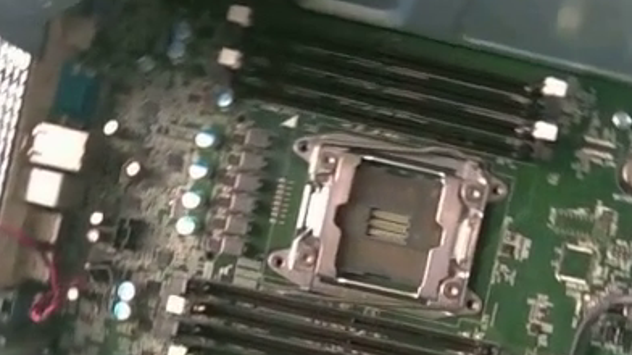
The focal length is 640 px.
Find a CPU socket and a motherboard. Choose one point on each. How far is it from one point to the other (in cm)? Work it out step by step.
CPU socket: pixel (392, 213), depth ≈ 30.5 cm
Motherboard: pixel (345, 233), depth ≈ 30.3 cm
Gap across the image ≈ 2.4 cm
Depth gap = 30.5 - 30.3 = 0.2 cm
Straight-line distance = sqrt(gap across the image^2 + depth gap^2) = sqrt(2.4^2 + 0.2^2) = 2.4 cm
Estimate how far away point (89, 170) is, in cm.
29.2
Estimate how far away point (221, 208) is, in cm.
30.4
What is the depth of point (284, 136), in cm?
30.6
